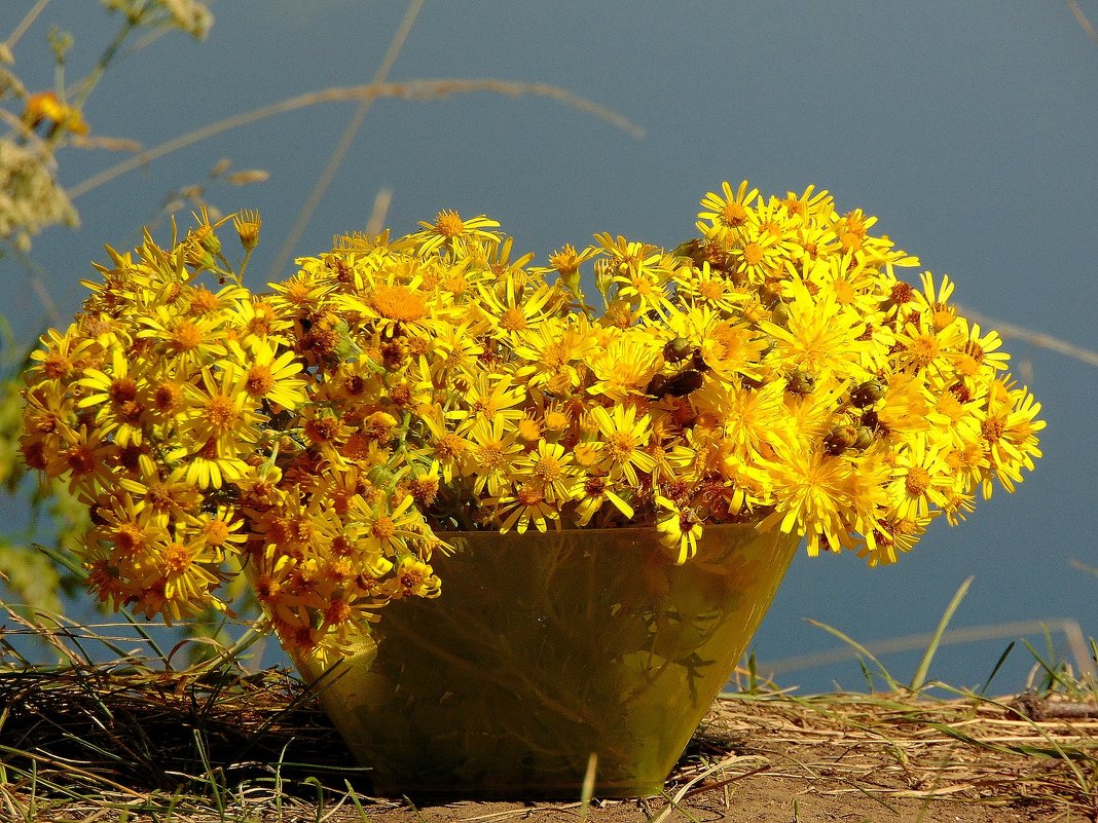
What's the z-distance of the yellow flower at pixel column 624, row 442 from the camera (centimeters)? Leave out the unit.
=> 40.3
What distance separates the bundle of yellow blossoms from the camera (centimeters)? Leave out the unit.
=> 40.5
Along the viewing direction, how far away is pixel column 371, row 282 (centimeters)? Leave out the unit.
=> 40.9
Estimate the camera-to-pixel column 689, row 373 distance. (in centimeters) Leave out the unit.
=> 40.5
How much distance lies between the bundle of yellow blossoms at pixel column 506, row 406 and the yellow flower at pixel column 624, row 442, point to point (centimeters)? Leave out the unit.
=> 2.9
